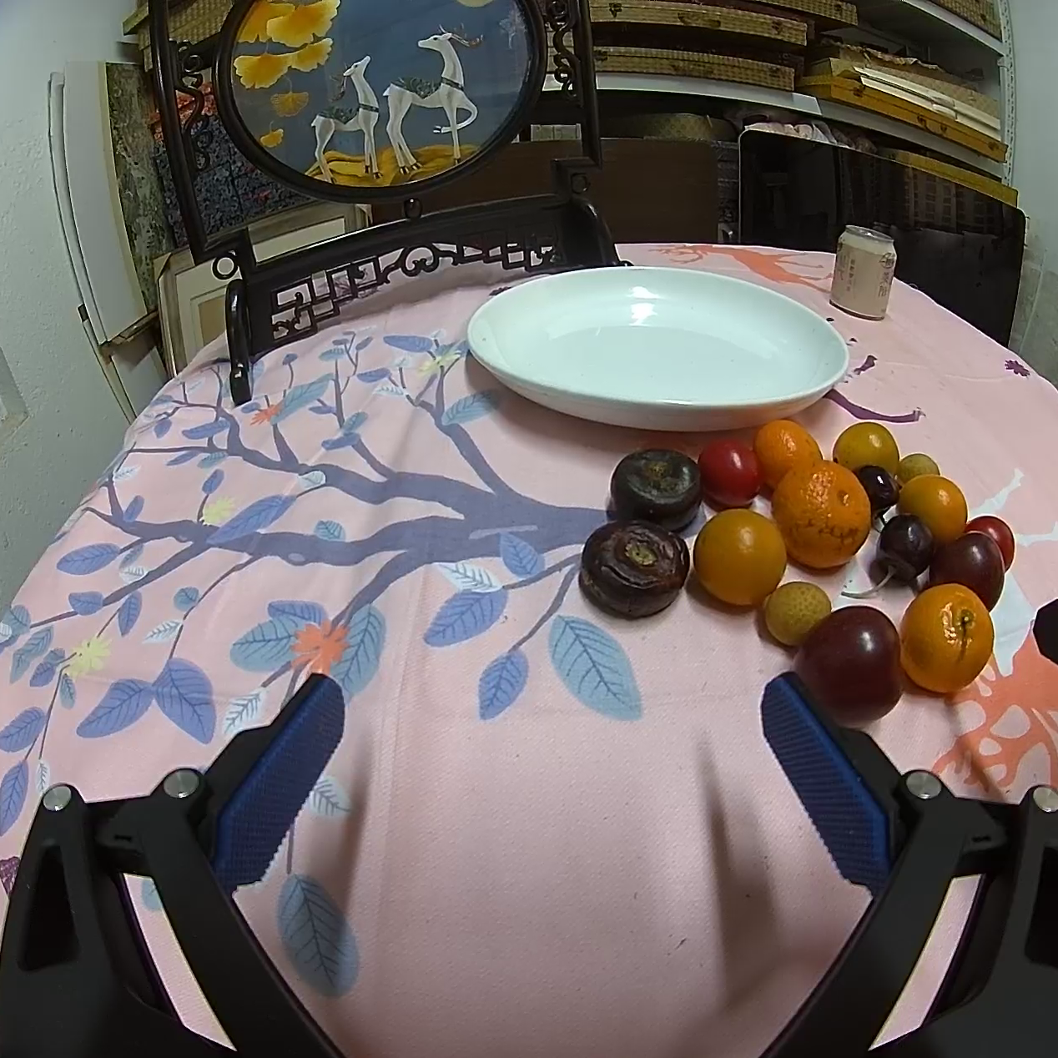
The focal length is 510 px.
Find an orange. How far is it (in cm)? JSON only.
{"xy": [947, 631], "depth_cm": 13.7}
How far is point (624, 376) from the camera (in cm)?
31.4
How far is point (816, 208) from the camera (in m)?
1.914
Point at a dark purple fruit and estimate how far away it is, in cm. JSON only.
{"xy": [636, 566], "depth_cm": 18.6}
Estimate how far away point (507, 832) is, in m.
0.134
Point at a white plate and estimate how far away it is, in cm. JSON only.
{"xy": [645, 348], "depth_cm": 34.4}
